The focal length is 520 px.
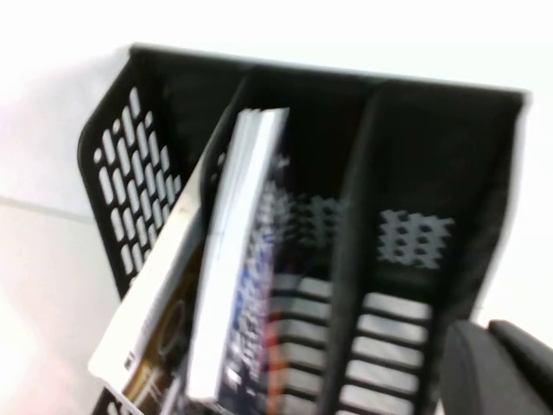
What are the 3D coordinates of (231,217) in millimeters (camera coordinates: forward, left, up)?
(319, 27, 1)

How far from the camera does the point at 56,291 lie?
23.62 inches

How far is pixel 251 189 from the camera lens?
1.076 feet

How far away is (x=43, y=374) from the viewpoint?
54.3 cm

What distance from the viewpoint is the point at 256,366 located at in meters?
0.366

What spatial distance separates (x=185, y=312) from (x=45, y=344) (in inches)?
11.05

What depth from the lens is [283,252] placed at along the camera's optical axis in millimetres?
436

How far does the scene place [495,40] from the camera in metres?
0.328

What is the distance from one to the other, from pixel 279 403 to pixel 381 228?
18.6 cm

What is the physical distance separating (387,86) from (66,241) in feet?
1.468

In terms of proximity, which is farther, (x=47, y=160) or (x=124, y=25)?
(x=47, y=160)

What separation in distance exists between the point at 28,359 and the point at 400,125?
447mm

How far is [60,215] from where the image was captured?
2.142 ft

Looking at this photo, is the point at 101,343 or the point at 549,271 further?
the point at 549,271

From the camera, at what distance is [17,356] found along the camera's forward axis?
1.833ft

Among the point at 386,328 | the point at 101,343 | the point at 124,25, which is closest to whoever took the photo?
the point at 101,343

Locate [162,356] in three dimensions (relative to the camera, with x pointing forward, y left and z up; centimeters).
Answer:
(34.5, 7.4, -9.0)

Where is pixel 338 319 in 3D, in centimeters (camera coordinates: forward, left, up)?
(38.0, -4.6, -7.3)

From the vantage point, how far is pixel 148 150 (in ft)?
1.468

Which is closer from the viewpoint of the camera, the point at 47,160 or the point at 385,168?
the point at 385,168

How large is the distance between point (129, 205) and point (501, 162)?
0.289 meters

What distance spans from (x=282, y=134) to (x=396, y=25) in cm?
10.3

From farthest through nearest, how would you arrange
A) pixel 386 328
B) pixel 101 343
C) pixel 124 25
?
pixel 386 328 > pixel 124 25 > pixel 101 343
